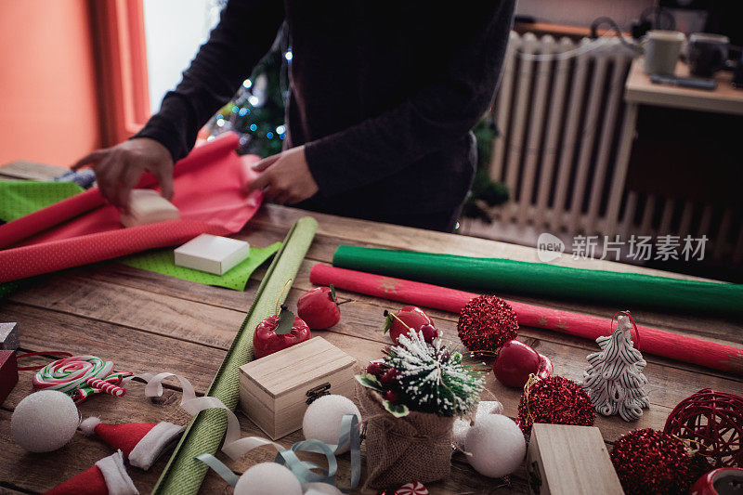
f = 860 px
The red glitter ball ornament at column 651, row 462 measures 7.2 centimeters across.
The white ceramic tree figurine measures 6.0 centimeters across.
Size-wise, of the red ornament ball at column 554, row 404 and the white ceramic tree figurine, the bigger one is the white ceramic tree figurine.
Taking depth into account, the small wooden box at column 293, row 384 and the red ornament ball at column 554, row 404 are 24.6 centimeters apart.
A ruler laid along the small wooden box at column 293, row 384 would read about 11.5 centimeters.
